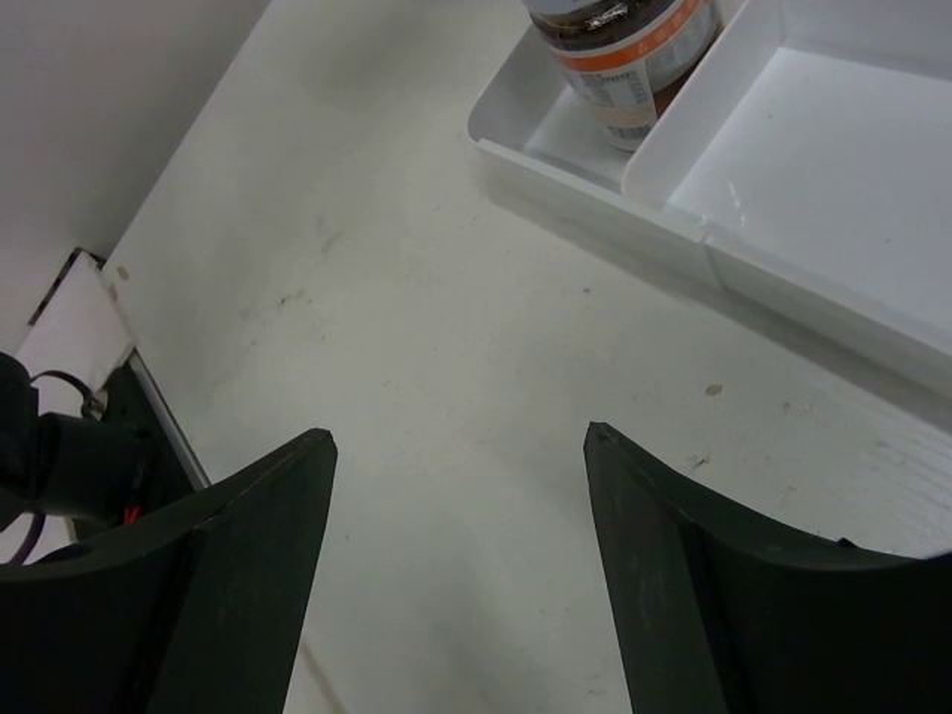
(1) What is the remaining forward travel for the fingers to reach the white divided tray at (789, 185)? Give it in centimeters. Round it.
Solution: 11 cm
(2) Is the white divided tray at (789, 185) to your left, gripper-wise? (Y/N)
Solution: N
